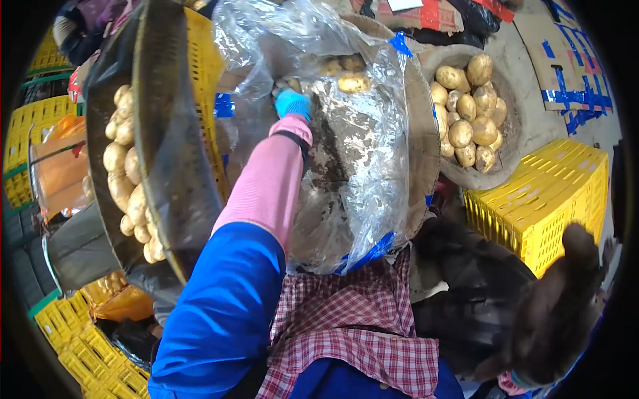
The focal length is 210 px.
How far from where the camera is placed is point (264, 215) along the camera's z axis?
22.8 cm

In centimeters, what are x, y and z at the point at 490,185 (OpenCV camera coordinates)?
(45.1, -1.7, 38.3)

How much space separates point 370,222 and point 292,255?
161 millimetres

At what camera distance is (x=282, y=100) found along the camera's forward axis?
1.510ft

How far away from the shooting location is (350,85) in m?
0.45

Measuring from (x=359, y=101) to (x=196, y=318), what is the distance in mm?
539

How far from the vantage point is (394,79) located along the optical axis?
0.30m

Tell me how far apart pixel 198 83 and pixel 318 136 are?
0.35 metres

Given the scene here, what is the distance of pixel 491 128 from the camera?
1.113 feet

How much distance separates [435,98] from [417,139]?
16.3 centimetres

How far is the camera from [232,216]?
226mm

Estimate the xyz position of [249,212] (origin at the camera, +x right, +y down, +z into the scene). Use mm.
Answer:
(-75, 24, 226)

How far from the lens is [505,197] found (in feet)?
1.07

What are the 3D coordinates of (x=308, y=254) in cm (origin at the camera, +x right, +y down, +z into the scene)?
(-1.3, 12.2, 38.6)

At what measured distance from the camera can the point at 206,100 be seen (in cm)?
34.5

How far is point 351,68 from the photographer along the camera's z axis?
43.2cm

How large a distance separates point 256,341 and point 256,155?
0.833 feet

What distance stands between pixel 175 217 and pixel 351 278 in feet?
1.36
